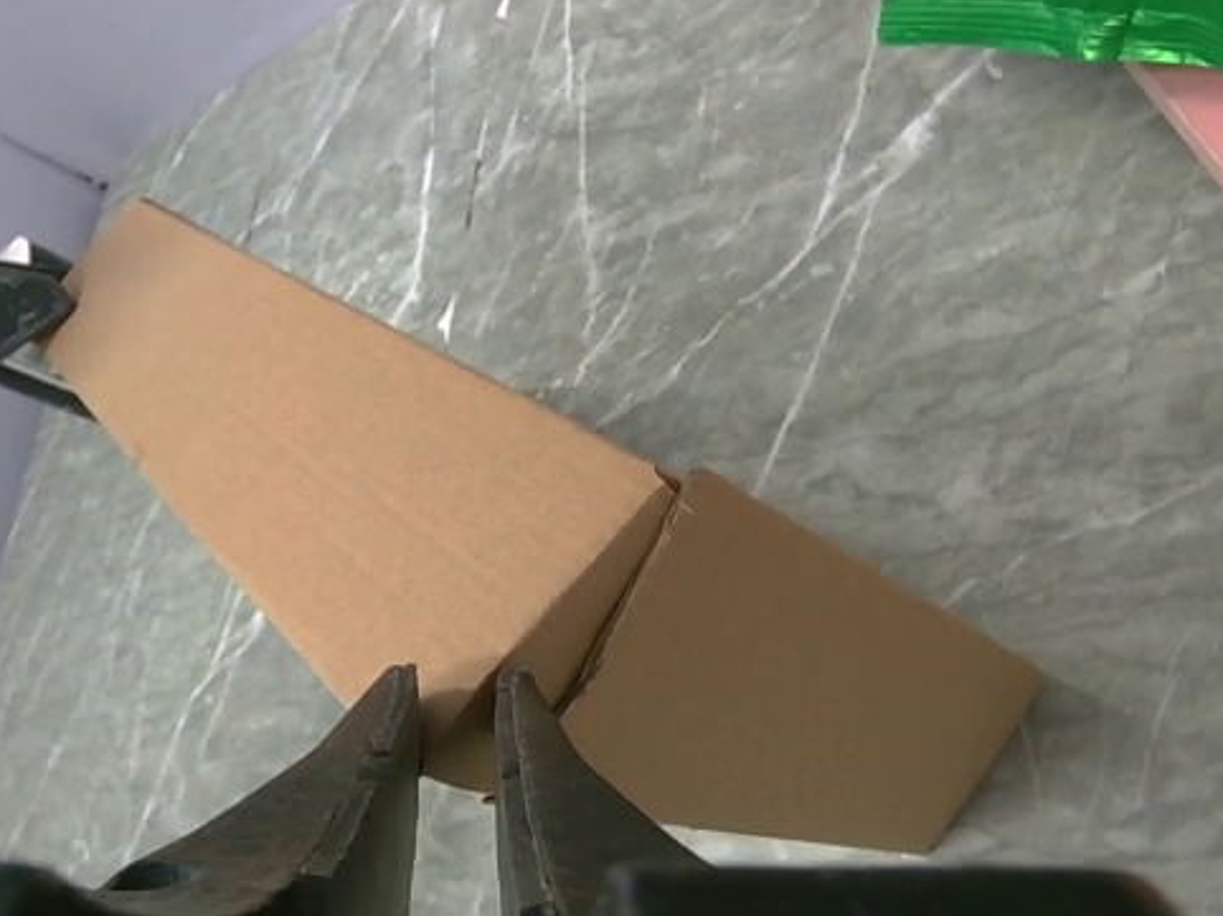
Q1. Guess how far the green packet is from the lens. (in metres)
A1. 0.247 metres

Q2. Length of the cardboard at x=404, y=511, in metres?
A2. 0.277 metres

Q3. Does the width of the cardboard at x=404, y=511 exceed 0.1 metres? (Y/N)
A3. N

Q4. Let me check the distance from the green packet at x=1160, y=16 to the cardboard at x=404, y=511. (in metres)
A4. 0.234 metres

